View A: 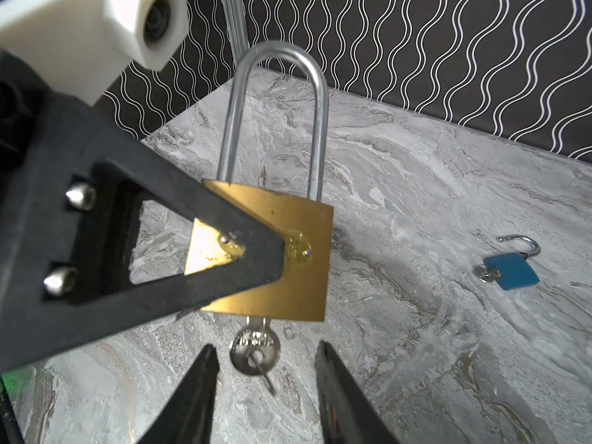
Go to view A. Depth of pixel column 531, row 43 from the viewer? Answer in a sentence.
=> Pixel column 531, row 43 lies at roughly 40.9 centimeters from the camera.
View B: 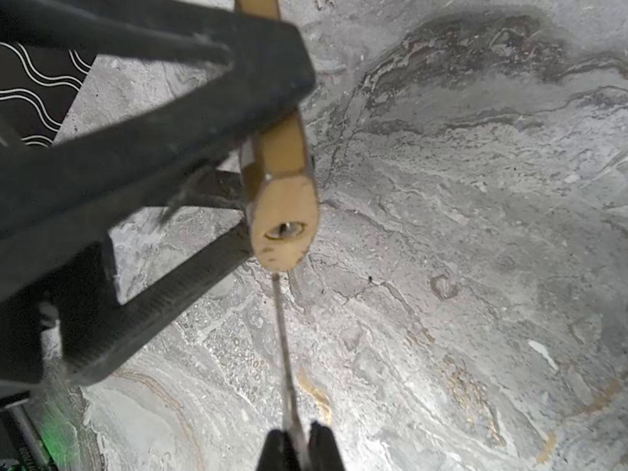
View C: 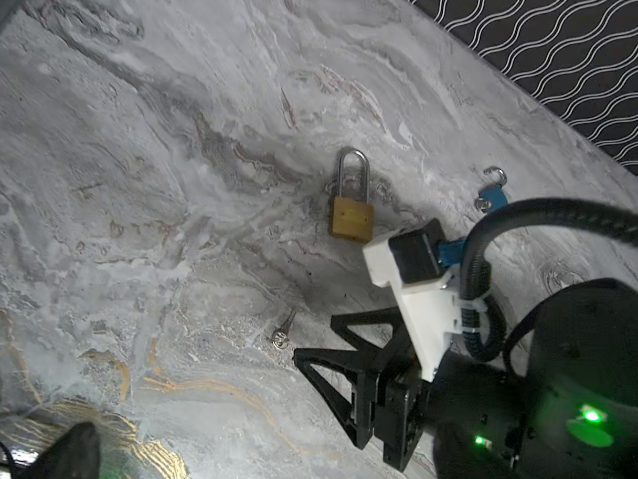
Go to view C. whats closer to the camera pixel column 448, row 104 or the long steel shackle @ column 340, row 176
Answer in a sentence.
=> Checking pixel column 448, row 104 against the long steel shackle @ column 340, row 176, the one with less depth is the long steel shackle @ column 340, row 176.
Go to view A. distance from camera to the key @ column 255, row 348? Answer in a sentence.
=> Looking through the camera, the key @ column 255, row 348 is about 9.3 centimeters away.
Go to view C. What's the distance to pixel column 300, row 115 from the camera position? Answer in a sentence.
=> Pixel column 300, row 115 appears at a camera distance of 45.2 centimeters.
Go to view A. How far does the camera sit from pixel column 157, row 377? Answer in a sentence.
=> The distance between the lens and pixel column 157, row 377 is 26.1 centimeters.
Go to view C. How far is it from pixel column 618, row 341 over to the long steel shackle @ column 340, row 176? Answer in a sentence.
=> Going straight from pixel column 618, row 341 to the long steel shackle @ column 340, row 176 covers 32.3 centimeters.
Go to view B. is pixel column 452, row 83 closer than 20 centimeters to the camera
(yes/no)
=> No
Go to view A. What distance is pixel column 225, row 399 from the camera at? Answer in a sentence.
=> The z-distance from the camera to pixel column 225, row 399 is 25.3 centimeters.
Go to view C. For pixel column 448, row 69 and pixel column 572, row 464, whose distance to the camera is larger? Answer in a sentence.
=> Looking at pixel column 448, row 69 and pixel column 572, row 464, the one further back is pixel column 448, row 69.
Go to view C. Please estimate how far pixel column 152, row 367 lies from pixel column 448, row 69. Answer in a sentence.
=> The distance of pixel column 152, row 367 from pixel column 448, row 69 is about 60.2 centimeters.
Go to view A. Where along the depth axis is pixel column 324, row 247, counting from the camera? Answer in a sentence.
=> The depth of pixel column 324, row 247 is 10.0 centimeters.
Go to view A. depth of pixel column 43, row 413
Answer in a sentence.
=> The camera sees pixel column 43, row 413 at a depth of 23.9 centimeters.
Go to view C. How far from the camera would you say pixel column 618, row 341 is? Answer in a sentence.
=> From where the picture was taken, pixel column 618, row 341 is about 17.4 centimeters away.
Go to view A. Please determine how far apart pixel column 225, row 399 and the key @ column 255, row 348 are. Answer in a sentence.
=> The vector from pixel column 225, row 399 to the key @ column 255, row 348 has a length of 21.2 centimeters.
